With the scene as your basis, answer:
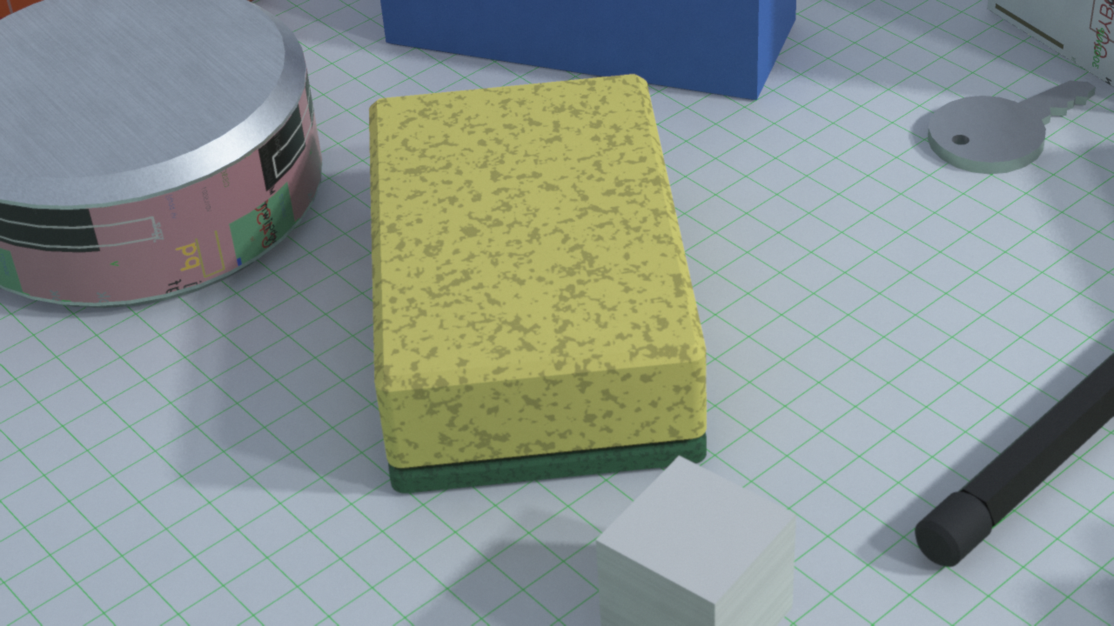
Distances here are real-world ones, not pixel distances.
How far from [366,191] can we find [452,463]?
0.098 metres

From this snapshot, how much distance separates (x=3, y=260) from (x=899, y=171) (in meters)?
0.198

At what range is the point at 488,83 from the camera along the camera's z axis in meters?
0.464

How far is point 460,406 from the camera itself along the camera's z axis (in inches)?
13.57

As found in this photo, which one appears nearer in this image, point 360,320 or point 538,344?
point 538,344

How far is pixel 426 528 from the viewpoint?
1.157ft

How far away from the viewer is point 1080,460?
0.357 m

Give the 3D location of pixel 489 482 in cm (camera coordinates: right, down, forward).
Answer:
(-1.3, 3.2, 35.8)

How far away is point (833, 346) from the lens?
384mm

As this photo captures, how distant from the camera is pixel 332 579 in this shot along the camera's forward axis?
1.129ft

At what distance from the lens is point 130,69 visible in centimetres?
41.3

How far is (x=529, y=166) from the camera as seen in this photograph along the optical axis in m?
0.387

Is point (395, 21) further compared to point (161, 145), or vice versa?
point (395, 21)

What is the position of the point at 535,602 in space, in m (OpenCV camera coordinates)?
(-0.004, 0.052, 0.337)

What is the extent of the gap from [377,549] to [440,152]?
89 mm

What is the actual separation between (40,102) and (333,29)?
10.1cm

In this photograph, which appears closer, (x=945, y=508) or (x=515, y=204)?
(x=945, y=508)
